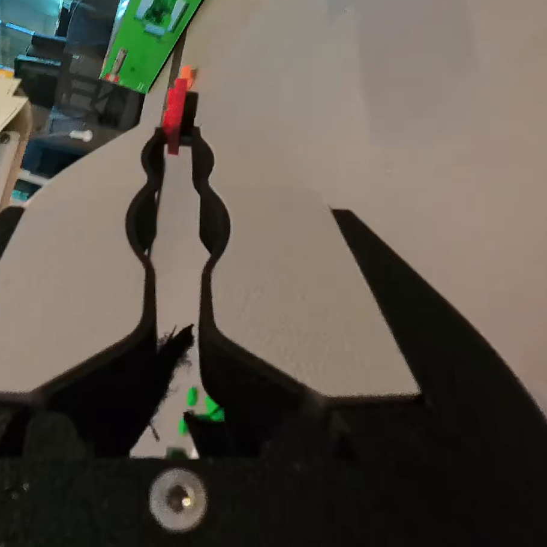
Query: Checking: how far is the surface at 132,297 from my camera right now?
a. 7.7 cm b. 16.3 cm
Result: a. 7.7 cm
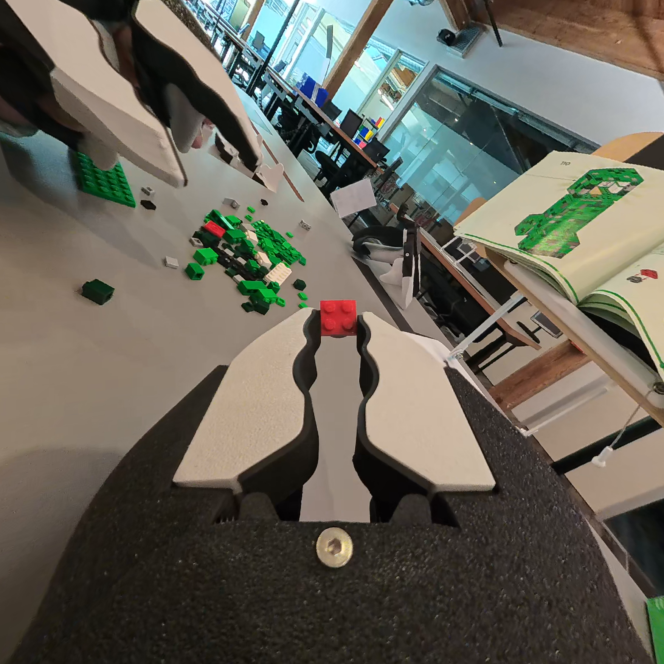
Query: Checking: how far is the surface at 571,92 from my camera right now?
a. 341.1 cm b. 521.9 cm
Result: a. 341.1 cm
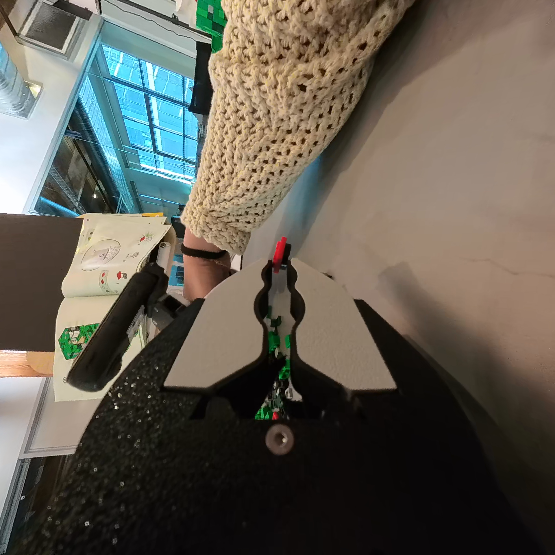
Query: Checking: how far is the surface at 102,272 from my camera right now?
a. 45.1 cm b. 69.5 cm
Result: a. 45.1 cm
